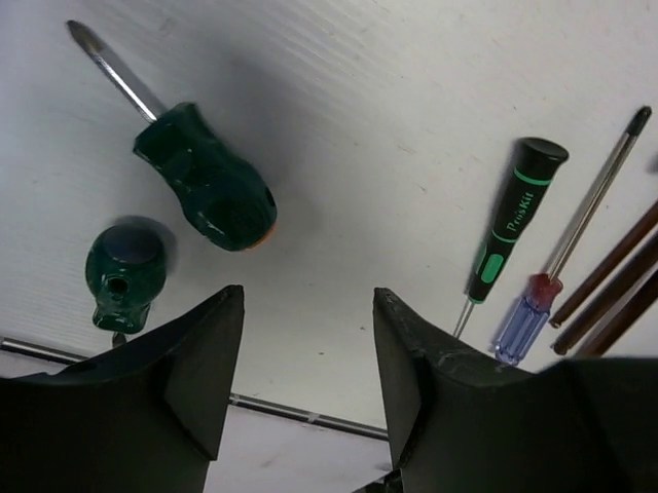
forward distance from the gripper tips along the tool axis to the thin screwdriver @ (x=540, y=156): 6 centimeters
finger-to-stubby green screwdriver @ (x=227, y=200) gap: 5 centimeters
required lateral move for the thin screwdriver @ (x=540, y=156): right
